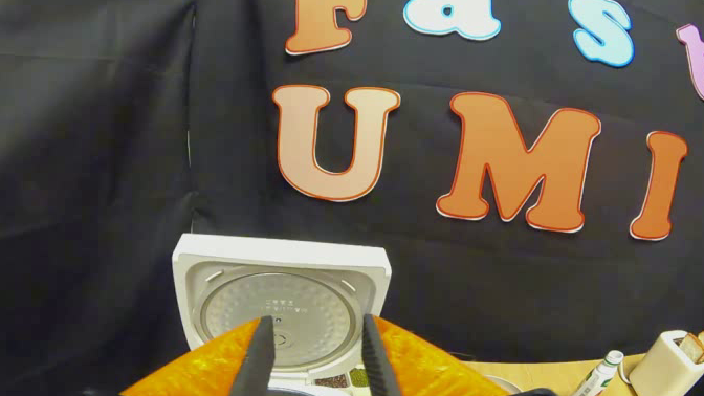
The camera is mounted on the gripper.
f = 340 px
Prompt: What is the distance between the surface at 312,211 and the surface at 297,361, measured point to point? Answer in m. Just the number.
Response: 0.520

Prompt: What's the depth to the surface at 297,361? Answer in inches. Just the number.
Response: 15.4

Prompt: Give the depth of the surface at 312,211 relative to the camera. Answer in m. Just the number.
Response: 0.865

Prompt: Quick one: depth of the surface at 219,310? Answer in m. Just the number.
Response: 0.325

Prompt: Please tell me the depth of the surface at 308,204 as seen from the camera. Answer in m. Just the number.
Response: 0.866

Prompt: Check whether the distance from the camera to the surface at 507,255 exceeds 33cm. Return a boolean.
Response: true

